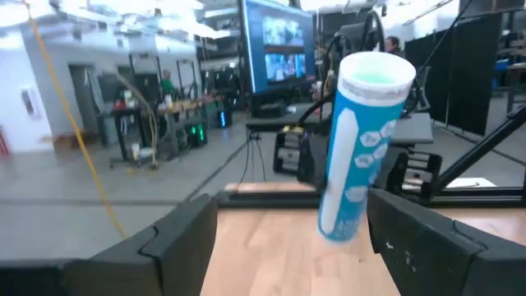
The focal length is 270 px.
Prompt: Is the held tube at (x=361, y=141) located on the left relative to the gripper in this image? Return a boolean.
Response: False

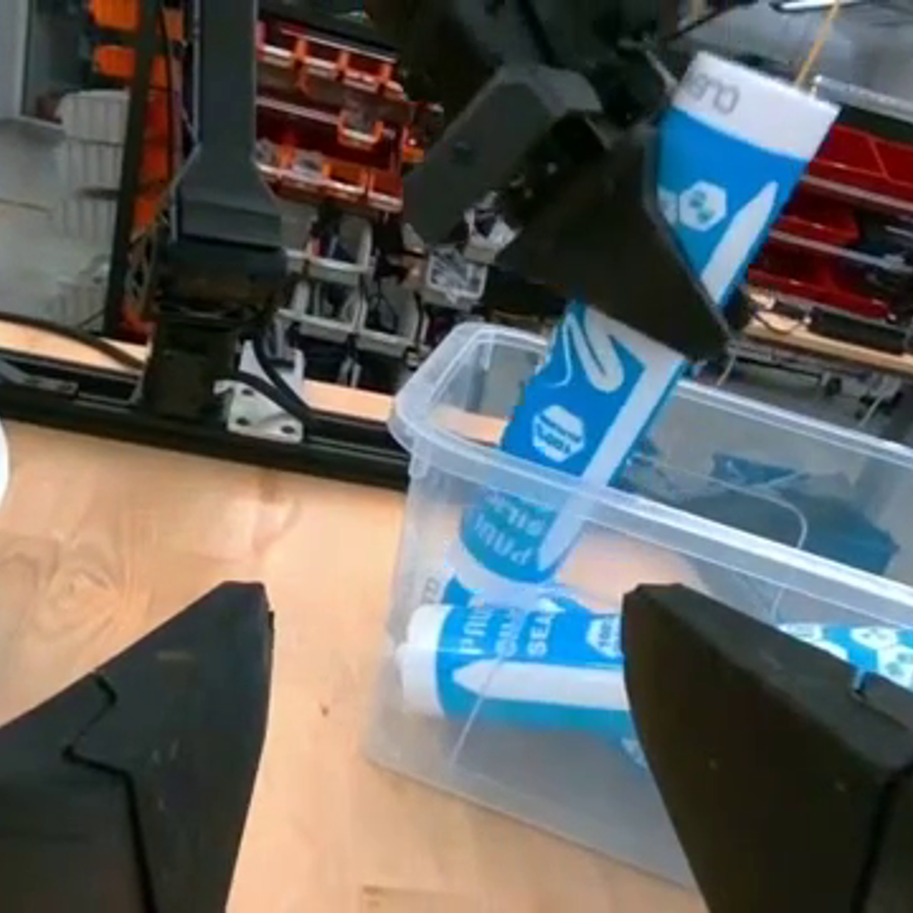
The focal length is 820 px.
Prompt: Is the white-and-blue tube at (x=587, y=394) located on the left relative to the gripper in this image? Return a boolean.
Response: False

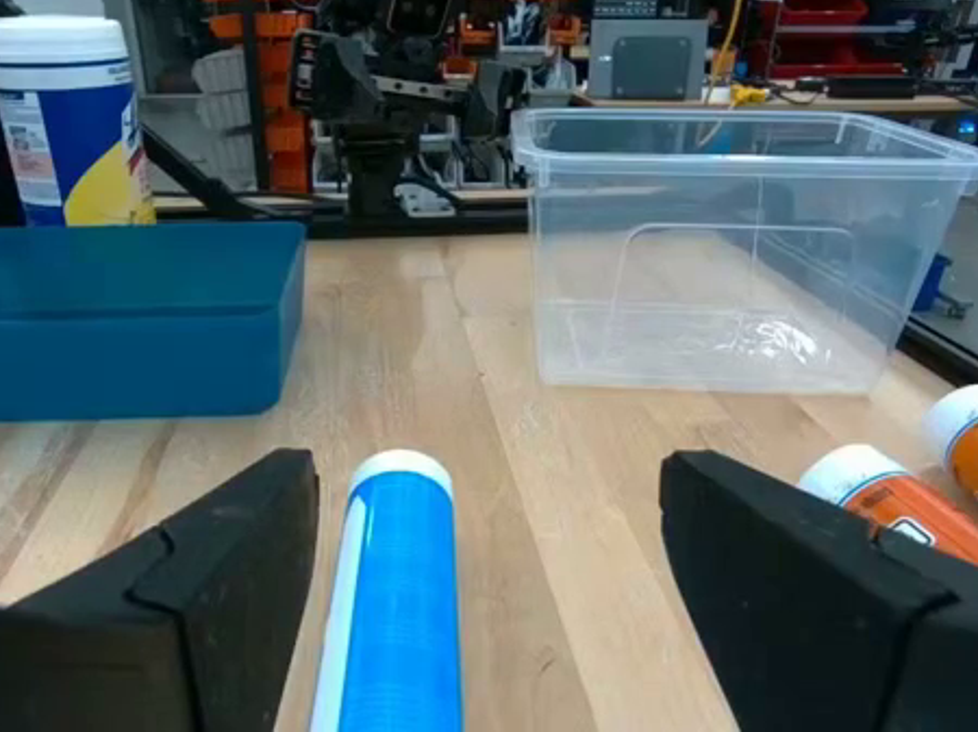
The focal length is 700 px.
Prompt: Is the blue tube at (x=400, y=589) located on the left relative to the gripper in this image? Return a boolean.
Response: True

